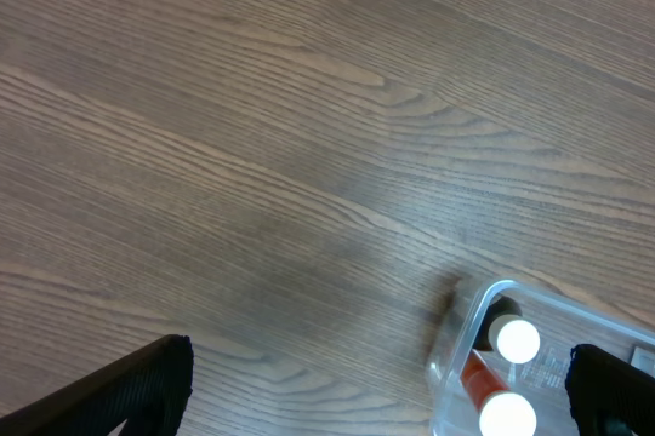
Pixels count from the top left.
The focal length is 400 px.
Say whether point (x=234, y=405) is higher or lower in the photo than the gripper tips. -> lower
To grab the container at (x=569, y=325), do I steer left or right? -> right
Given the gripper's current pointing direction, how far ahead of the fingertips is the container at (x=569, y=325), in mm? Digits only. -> 228
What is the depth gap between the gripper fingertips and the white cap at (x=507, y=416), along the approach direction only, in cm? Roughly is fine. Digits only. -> 9
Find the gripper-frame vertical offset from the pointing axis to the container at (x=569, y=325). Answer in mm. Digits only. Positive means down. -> +190
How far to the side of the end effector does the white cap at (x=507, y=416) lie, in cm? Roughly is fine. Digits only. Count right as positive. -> +8
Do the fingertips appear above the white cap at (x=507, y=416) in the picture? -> yes
